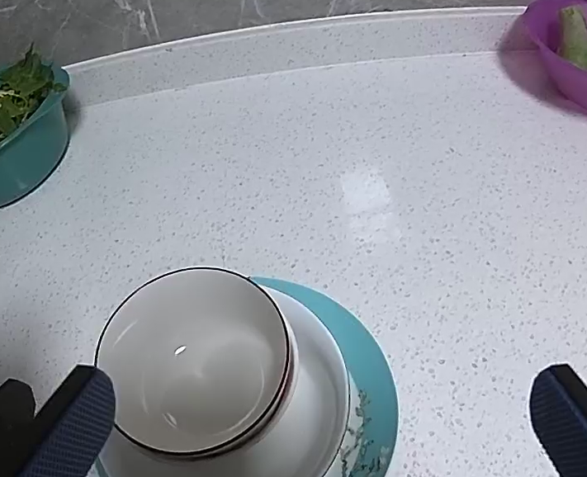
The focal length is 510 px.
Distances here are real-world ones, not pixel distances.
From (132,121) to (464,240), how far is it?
1.386 ft

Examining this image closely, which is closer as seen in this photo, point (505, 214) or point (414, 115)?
point (505, 214)

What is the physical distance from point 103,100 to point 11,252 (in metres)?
0.252

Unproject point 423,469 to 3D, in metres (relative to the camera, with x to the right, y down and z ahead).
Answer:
(0.091, 0.167, 0.327)

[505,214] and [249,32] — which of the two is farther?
[249,32]

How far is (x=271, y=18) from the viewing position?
1.913 feet

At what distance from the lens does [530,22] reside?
1.822ft

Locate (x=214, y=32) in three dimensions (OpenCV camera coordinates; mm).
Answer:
(-101, -256, 591)

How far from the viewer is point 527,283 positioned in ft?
1.356

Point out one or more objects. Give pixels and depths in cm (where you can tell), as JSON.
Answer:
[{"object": "speckled white counter", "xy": [402, 181], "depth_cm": 50.2}, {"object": "teal plate", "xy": [377, 379], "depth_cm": 33.4}, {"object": "larger white bowl", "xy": [319, 395]}]

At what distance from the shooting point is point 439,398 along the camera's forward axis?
0.360 m

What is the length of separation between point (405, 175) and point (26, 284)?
1.334 feet

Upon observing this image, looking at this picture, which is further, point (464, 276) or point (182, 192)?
point (182, 192)

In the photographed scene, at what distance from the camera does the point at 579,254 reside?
16.66 inches

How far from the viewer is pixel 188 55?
1.963ft

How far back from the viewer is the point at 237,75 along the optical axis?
2.055ft

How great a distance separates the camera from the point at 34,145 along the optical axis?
501mm

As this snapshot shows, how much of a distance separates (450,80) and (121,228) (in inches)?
16.99
